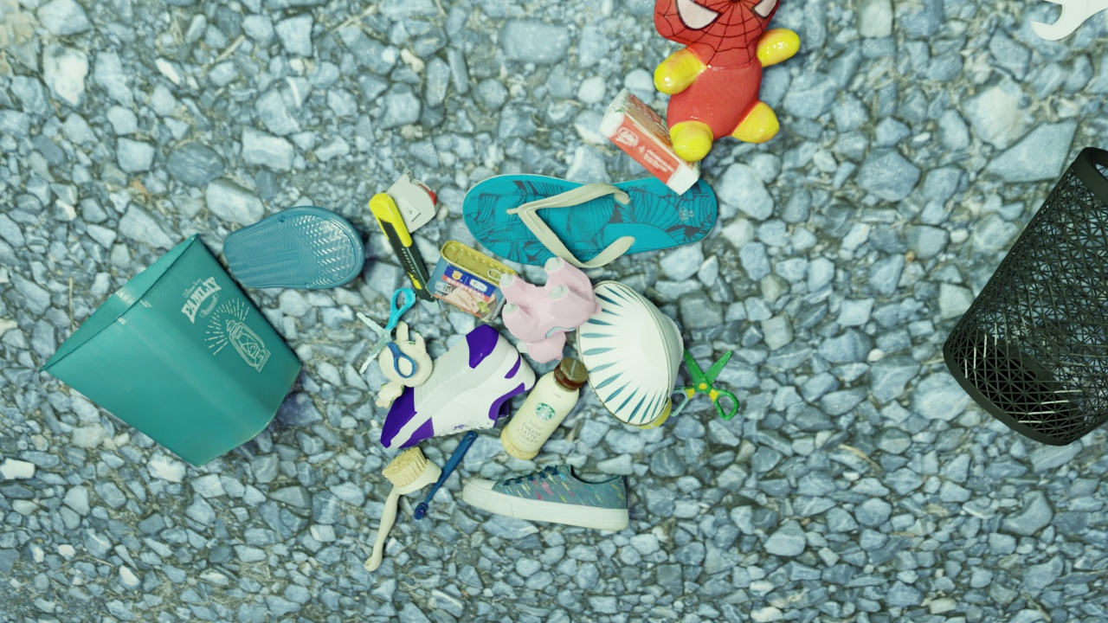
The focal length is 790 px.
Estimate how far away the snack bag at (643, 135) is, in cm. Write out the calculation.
Edge pixels: (608, 106), (698, 179)
Real size across the view ≈ 12.2 cm
Size in the image = sqrt((698 - 608)^2 + (179 - 106)^2) = 116 px
Depth = focal length * real size / size in the image = 790 * 12.2 / 116 = 83.1 cm
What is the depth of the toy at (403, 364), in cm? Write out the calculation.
Edge pixels: (421, 335), (377, 406)
Real size across the view ≈ 10.8 cm
Size in the image = sqrt((421 - 377)^2 + (406 - 335)^2) = 84 px
Depth = focal length * real size / size in the image = 790 * 10.8 / 84 = 101.6 cm
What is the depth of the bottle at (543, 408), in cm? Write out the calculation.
Edge pixels: (579, 361), (511, 456)
Real size across the view ≈ 15.2 cm
Size in the image = sqrt((579 - 511)^2 + (456 - 361)^2) = 117 px
Depth = focal length * real size / size in the image = 790 * 15.2 / 117 = 102.6 cm
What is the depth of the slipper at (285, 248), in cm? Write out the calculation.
Edge pixels: (223, 248), (364, 248)
Real size across the view ≈ 17.3 cm
Size in the image = 364 - 223 = 141 px
Depth = focal length * real size / size in the image = 790 * 17.3 / 141 = 96.9 cm
